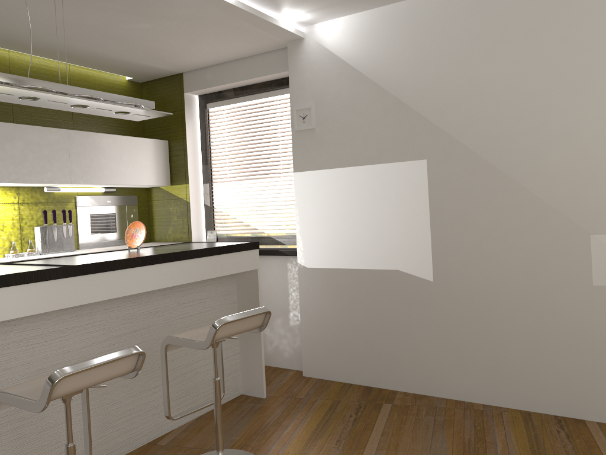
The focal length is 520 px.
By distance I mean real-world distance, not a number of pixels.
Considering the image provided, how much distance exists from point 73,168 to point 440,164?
2.82m

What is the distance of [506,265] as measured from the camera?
11.0 feet

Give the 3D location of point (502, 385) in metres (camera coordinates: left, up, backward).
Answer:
(-1.30, -1.03, -3.42)

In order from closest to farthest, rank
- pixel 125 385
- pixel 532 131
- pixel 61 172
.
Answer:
pixel 125 385 < pixel 532 131 < pixel 61 172

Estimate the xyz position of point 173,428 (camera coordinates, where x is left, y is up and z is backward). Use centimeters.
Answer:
(82, -127, -332)

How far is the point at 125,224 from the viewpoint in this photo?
16.4 feet

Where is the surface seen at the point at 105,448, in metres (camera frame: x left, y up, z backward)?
(1.09, -1.22, -2.89)

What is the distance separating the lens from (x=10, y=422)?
2456mm

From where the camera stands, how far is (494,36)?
10.9 feet

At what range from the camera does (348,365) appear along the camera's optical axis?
158 inches

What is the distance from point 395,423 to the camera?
3.25 metres

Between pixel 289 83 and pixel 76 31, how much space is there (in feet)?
5.18

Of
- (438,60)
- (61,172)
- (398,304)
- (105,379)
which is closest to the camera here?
(105,379)

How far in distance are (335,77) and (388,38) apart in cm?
48

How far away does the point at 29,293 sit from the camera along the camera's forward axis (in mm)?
2334

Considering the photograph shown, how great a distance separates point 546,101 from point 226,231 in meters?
2.97

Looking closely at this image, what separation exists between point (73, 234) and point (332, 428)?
2651 millimetres

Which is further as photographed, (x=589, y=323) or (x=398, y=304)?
(x=398, y=304)

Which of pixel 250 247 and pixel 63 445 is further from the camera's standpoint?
pixel 250 247

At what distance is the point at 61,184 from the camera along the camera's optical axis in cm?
414

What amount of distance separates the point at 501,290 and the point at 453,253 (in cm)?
39

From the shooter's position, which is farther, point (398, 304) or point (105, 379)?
point (398, 304)

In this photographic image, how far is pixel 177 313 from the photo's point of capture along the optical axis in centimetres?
337
